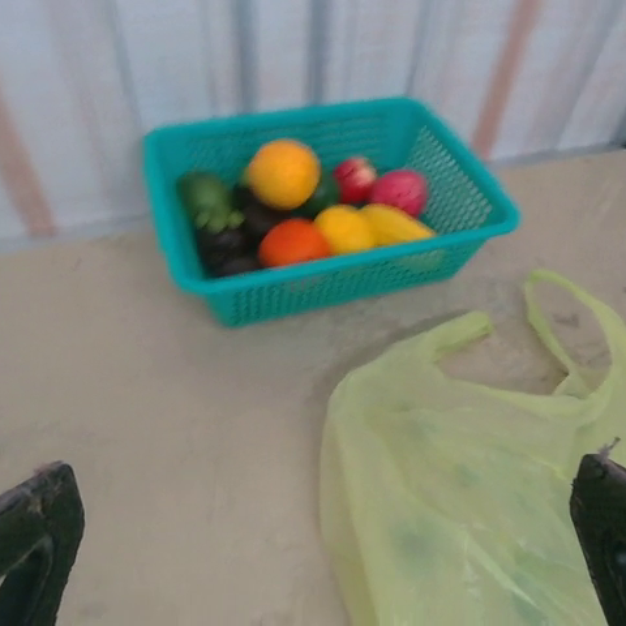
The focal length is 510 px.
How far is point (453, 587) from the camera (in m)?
0.378
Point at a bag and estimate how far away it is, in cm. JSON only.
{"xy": [505, 484], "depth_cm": 42.1}
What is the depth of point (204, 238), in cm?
54.7
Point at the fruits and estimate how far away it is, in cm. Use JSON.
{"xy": [344, 230], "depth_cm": 54.6}
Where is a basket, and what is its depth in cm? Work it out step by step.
Pixel: (335, 291)
Opposite edges: (157, 235), (487, 169)
Apparent size = √((487 - 157)² + (235 - 169)²) = 337 px
True size ≈ 35.8 cm
Depth = focal length × true size / apparent size = 510 × 35.8 / 337 = 54.2 cm
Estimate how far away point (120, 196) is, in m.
0.630
